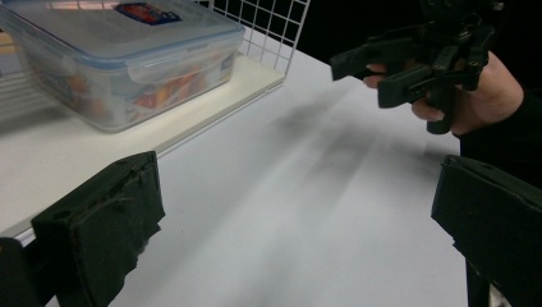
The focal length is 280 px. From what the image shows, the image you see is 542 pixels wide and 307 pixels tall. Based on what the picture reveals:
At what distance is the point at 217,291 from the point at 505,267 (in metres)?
0.151

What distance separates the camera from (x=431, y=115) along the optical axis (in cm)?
27.7

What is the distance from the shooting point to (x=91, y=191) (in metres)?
0.064

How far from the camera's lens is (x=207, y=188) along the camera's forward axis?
234 millimetres

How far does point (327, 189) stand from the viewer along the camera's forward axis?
27.1 centimetres

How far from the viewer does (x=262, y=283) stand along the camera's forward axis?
0.185 metres

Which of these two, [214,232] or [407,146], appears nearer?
[214,232]

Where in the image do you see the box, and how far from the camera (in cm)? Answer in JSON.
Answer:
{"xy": [120, 58], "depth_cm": 20.0}

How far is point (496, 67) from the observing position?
262 millimetres

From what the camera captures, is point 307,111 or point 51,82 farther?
point 307,111

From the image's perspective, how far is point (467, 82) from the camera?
0.205 meters

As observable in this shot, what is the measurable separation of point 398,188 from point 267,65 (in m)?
0.261

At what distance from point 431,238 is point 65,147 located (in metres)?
0.321

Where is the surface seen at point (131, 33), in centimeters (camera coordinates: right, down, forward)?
(-11.8, -10.1, 23.2)

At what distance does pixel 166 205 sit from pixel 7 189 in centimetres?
9.6

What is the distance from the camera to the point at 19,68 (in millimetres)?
272

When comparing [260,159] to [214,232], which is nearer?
[214,232]

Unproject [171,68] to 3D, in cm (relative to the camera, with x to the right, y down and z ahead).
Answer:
(-8.8, -7.5, 24.4)
